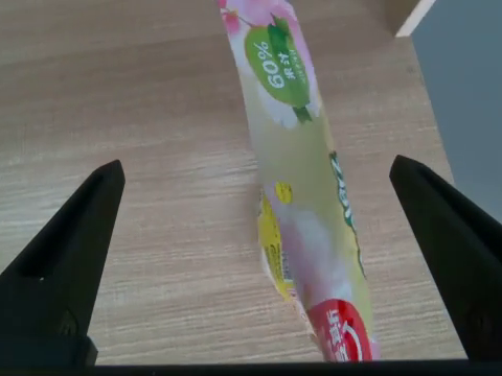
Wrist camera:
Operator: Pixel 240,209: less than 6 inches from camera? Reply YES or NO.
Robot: NO
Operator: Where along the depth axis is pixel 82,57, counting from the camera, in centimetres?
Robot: about 32.1 centimetres
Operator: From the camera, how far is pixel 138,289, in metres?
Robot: about 0.276 metres
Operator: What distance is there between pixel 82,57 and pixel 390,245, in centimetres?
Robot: about 33.5 centimetres
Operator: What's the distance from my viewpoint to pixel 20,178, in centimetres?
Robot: about 29.0 centimetres
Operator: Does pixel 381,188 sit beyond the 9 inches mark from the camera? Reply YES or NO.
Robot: YES
